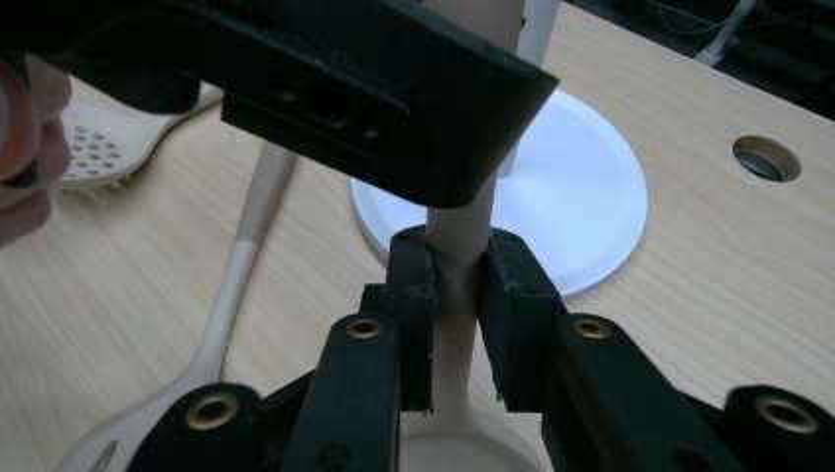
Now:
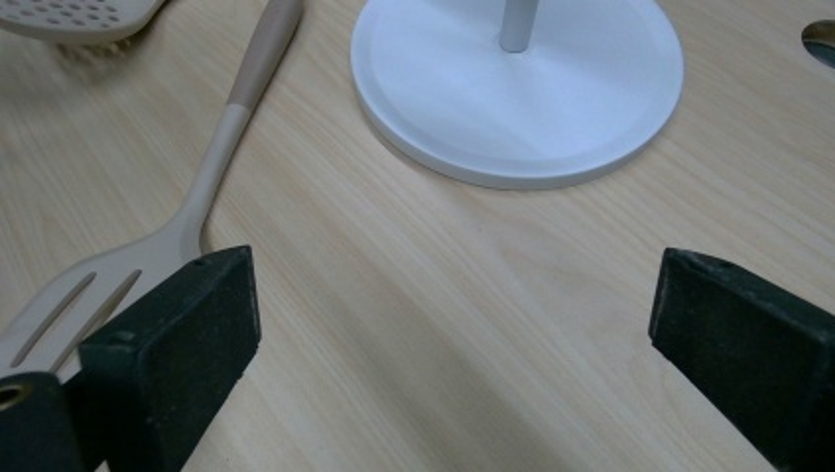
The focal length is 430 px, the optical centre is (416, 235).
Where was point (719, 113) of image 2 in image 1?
[681, 222]
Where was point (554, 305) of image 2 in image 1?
hidden
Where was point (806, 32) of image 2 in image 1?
[735, 145]
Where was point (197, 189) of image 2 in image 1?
[212, 332]
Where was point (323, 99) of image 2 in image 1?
[327, 228]
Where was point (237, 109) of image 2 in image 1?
[245, 246]
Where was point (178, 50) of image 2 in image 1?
[179, 182]
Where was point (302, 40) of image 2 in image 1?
[301, 168]
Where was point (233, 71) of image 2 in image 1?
[236, 203]
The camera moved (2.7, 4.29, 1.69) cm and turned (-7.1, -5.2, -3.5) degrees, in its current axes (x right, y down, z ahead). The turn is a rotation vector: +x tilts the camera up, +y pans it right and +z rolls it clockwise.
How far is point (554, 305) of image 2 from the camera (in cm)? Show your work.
Same point in image 1: hidden, so can't triangulate
Depth ≈ 21.0 cm
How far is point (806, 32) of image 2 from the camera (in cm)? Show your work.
Same point in image 1: (735, 145)
Lens distortion: small
Without the rotation = (735, 145) rotated by (7.1, 5.2, 3.5) degrees = (820, 102)
Parallax in y = 102 - 32 = 70 px
Pixels from centre = 102 - 235 = -133 px
Depth = (focal length × move down - pixels from centre × move ahead) / parallax = (430 × 4.29 - (-133) × 1.69) / 70 = (1844.7 - (-224.77)) / 70 = 2069.47 / 70 = 29.6 cm
